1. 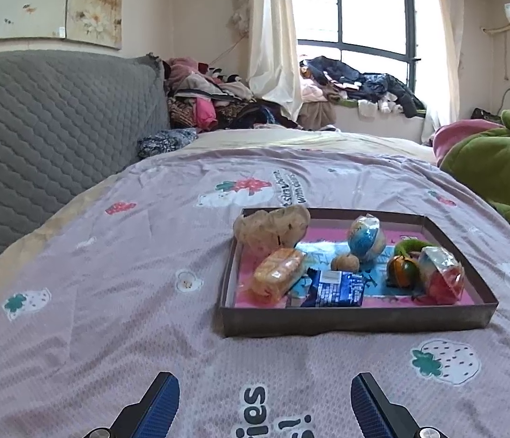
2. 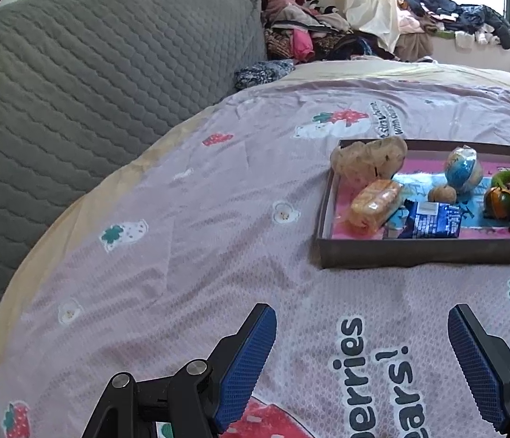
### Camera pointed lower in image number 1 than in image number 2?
no

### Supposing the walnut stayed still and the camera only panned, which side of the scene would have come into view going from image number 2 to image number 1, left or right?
right

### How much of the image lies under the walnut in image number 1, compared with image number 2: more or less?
less

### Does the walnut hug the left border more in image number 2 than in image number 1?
no

